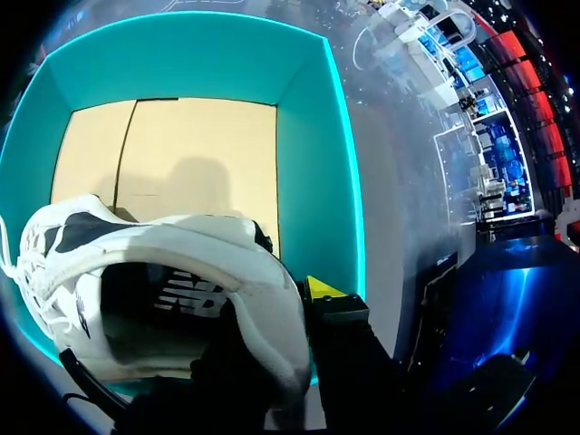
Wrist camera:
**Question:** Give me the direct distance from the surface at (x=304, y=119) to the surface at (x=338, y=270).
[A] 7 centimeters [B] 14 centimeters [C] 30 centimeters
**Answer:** B

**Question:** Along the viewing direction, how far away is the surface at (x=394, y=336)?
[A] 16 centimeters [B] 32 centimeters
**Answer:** B

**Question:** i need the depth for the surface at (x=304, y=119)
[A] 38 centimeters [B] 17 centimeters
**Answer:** B

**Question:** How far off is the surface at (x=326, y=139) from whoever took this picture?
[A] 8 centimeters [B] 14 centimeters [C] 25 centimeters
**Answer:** B

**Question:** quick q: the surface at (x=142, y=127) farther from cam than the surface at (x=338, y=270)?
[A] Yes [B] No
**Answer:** A

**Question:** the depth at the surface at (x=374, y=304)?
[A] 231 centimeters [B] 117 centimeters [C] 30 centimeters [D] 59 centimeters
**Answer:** C

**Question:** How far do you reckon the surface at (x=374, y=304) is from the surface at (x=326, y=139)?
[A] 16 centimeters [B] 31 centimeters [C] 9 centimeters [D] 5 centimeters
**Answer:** B

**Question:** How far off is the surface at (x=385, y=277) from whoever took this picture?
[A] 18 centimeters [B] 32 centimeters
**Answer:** B

